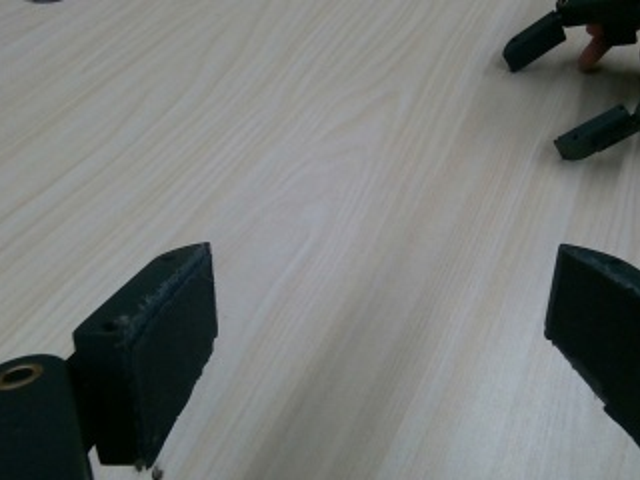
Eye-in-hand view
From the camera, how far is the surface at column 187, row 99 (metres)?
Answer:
0.282 metres
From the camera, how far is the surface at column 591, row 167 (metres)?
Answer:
0.263 metres
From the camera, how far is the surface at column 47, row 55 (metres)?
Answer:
0.301 metres
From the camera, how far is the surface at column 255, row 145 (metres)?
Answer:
0.263 metres
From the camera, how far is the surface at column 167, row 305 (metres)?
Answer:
0.075 metres
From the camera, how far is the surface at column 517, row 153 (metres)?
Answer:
0.267 metres
